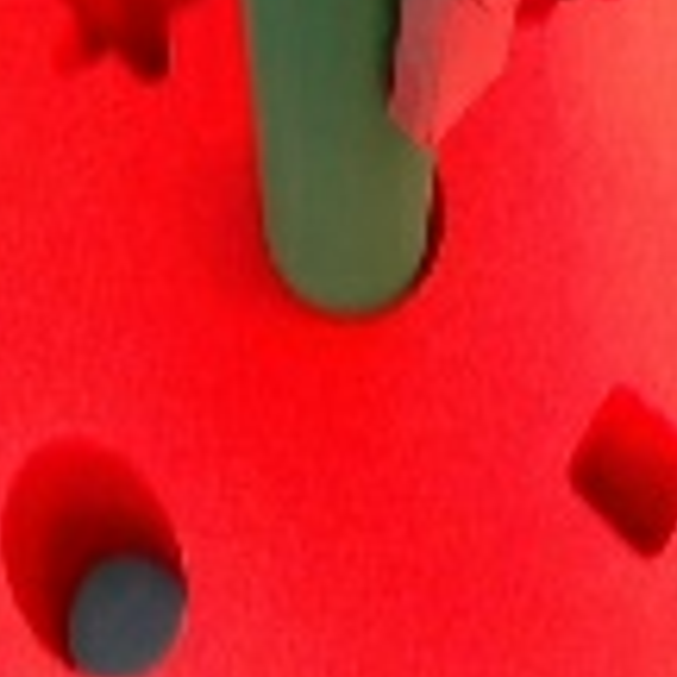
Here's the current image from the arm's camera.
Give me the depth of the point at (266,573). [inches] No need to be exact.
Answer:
7 in
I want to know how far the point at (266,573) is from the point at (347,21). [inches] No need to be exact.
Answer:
3 in
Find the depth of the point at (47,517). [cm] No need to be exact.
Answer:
19 cm
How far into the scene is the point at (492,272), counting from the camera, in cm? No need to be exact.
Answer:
19 cm
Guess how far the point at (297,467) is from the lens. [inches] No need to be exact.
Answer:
7 in
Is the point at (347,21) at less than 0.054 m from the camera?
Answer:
Nope
